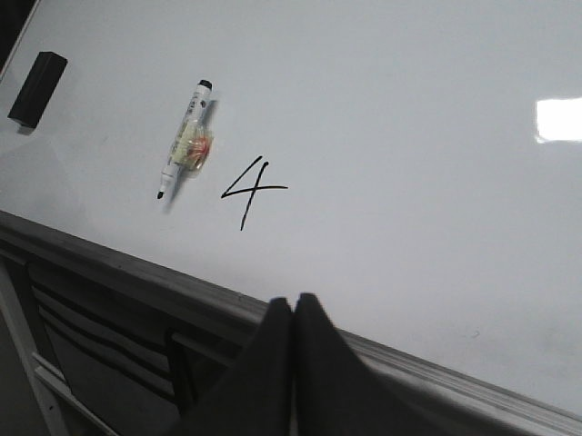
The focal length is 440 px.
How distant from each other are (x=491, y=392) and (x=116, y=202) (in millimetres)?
431

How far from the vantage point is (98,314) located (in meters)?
0.649

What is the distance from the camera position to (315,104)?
0.399 m

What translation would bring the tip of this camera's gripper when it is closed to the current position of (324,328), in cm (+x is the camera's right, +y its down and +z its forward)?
(0.6, -0.7, -2.3)

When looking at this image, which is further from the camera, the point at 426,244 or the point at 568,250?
the point at 426,244

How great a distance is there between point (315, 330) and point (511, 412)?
0.207 meters

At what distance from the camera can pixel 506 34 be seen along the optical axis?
318 millimetres

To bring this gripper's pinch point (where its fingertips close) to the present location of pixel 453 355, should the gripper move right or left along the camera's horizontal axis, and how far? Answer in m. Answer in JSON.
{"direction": "right", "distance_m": 0.095}

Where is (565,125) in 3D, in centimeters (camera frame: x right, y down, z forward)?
(16.7, -5.1, 27.8)

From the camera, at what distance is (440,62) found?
340 mm

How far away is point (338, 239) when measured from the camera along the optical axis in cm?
34.1

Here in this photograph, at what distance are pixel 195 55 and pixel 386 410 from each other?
1.721 feet

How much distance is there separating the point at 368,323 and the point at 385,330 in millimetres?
13

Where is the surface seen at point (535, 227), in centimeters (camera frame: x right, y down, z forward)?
(14.4, 1.1, 26.9)

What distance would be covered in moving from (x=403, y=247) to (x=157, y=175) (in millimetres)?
300

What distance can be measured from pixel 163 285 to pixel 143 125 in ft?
0.719

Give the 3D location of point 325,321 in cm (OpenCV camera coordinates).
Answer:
(0.7, 2.5, 9.8)

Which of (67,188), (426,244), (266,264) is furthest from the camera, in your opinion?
(67,188)

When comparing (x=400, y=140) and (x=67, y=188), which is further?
(x=67, y=188)

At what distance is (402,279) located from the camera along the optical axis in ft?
0.995

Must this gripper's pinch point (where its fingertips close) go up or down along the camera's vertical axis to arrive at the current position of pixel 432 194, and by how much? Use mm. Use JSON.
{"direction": "up", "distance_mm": 41}

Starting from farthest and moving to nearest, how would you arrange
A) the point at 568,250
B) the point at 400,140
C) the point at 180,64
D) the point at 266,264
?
the point at 180,64 > the point at 266,264 > the point at 400,140 > the point at 568,250

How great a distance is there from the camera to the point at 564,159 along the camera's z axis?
272 mm

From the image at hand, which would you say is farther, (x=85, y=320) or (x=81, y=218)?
(x=85, y=320)

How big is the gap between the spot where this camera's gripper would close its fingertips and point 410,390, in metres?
0.189

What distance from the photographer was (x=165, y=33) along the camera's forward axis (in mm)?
581

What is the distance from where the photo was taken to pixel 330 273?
335 mm
